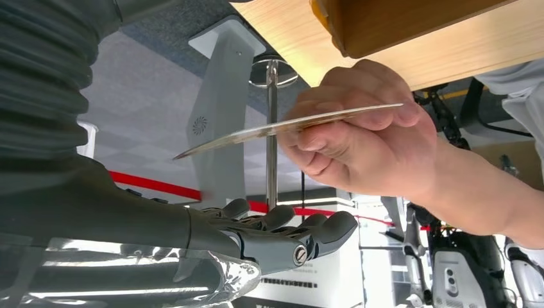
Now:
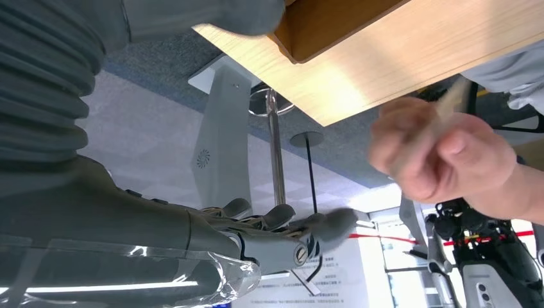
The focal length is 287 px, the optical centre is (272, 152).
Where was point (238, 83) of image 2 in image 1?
[241, 51]
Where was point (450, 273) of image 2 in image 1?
[422, 256]
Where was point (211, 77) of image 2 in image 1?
[213, 41]
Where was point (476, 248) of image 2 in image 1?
[450, 236]
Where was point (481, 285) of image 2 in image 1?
[449, 270]
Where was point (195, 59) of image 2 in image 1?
[199, 19]
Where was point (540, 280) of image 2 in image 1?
[502, 270]
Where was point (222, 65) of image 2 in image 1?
[227, 29]
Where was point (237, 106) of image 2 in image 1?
[237, 76]
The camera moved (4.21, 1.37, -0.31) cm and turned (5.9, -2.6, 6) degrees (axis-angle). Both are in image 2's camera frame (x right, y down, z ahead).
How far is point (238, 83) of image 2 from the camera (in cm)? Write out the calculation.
Match in image 1: (241, 51)
Lens distortion: small
Without the rotation = (241, 51) rotated by (-5.9, 2.6, -6) degrees = (246, 86)
Disparity in x = 246 - 238 = 8 px, too small to triangulate
Depth by eye ≈ 149.8 cm
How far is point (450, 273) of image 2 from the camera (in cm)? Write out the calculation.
Match in image 1: (422, 256)
Lens distortion: small
Without the rotation = (422, 256) rotated by (-5.9, 2.6, -6) degrees = (458, 276)
Disparity in x = 458 - 450 = 8 px, too small to triangulate
Depth by eye ≈ 160.1 cm
